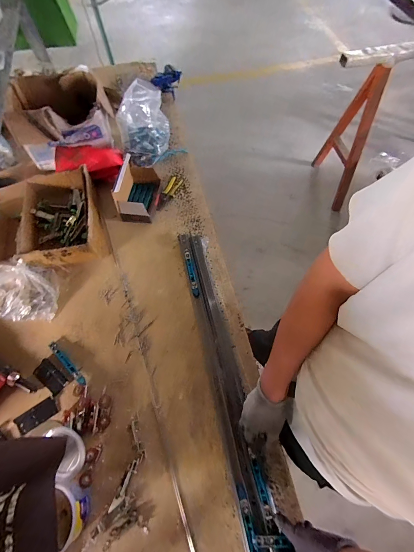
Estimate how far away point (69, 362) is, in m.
0.715
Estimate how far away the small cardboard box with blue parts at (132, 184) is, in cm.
92.1
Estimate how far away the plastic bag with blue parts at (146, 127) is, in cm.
94.0
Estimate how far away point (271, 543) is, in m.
0.528
